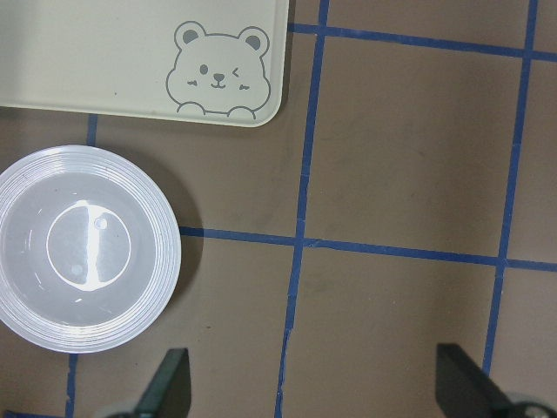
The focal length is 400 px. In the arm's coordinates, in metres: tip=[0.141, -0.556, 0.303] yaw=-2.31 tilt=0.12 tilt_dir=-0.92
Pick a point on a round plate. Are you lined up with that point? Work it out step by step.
Round plate: at (91, 252)
Spot straight below the gripper: (286, 260)
Offset right in the picture ~ -0.220 m
Offset up in the picture ~ 0.014 m
Picture right, in the arm's axes = (cos(yaw), sin(yaw)) = (cos(-2.31), sin(-2.31)) = (-0.674, -0.739)
Picture up, in the arm's axes = (-sin(yaw), cos(yaw)) = (0.739, -0.674)
Move = offset right * picture right + offset up * picture up = -0.220 * (-0.674, -0.739) + 0.014 * (0.739, -0.674) = (0.159, 0.153) m
Goal = tip + move = (0.141, -0.556) + (0.159, 0.153) = (0.300, -0.403) m
Distance to move = sqrt(0.159**2 + 0.153**2) = 0.221 m
Lined up (within 0.02 m)? 0.221 >= 0.02, so no
